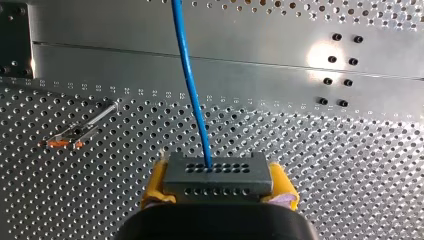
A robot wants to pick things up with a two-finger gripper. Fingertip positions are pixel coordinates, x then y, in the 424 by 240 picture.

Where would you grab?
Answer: [[44, 133], [106, 133]]

